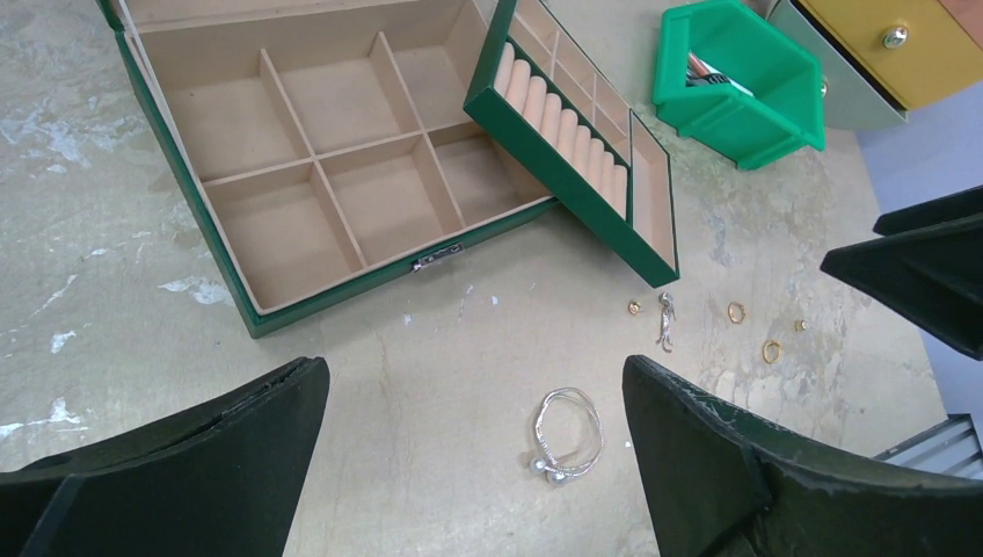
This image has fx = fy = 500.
Prompt: remaining end effector advance to the green jewelry box at (346, 180)?
Response: Approx. 20.8 cm.

Prompt: The green jewelry box at (346, 180), left or right of the fingertips, and how much?
Response: Left 10.0 cm.

